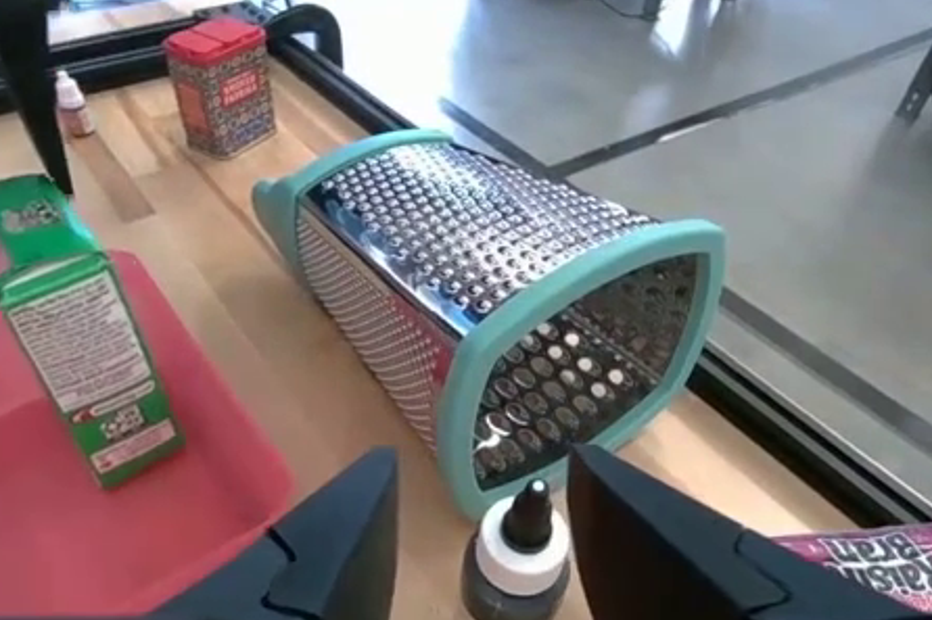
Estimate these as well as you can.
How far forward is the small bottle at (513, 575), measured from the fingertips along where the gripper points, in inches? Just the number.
2.8
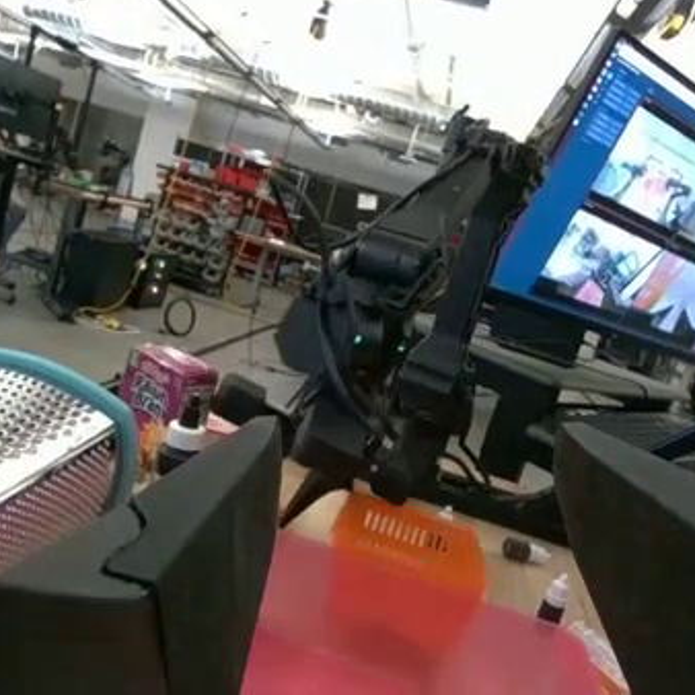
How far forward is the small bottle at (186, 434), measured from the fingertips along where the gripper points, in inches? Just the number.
13.5
